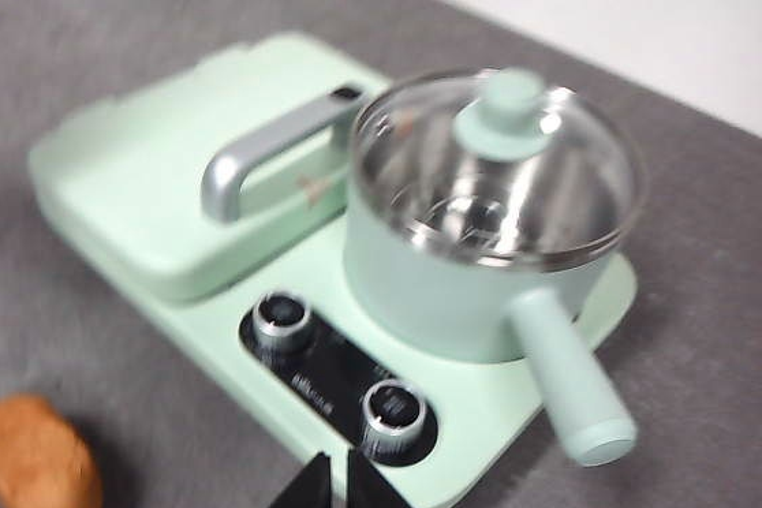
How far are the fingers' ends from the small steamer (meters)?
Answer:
0.194 m
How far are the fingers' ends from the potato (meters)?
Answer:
0.250 m
